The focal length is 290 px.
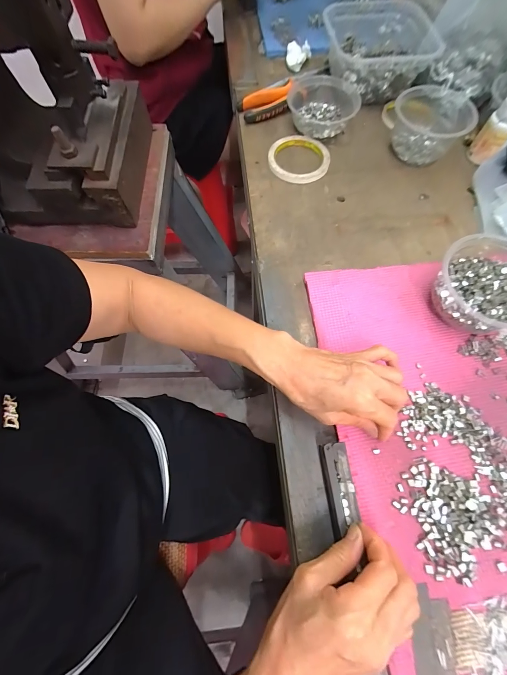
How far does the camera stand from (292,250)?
413 millimetres

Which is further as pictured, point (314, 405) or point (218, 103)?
point (218, 103)

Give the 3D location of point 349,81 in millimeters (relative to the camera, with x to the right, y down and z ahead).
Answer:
(163, -435, 493)

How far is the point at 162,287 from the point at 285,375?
0.17m

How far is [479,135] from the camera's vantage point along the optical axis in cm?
44.9

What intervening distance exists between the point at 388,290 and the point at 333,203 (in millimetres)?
167

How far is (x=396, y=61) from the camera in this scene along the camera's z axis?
1.527 ft

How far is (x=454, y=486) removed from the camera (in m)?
0.29

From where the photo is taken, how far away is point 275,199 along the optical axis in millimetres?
453

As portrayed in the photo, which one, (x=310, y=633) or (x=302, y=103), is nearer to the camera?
(x=310, y=633)

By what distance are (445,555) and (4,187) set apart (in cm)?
73.5

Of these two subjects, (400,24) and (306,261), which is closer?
(306,261)

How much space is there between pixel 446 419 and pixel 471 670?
7.99 inches

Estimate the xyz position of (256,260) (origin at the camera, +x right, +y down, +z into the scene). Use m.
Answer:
(0.004, -0.108, 0.411)

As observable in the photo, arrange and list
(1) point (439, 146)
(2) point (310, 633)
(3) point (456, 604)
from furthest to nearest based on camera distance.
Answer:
(1) point (439, 146)
(3) point (456, 604)
(2) point (310, 633)

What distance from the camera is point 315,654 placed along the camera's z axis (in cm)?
19.3

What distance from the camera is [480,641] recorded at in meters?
0.25

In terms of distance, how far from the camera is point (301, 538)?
0.29 meters

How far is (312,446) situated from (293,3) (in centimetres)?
90.0

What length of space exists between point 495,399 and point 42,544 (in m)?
0.44

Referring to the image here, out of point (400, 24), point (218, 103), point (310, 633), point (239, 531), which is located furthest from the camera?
point (239, 531)

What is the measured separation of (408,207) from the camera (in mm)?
437

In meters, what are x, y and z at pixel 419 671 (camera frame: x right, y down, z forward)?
(0.138, 0.278, 0.243)
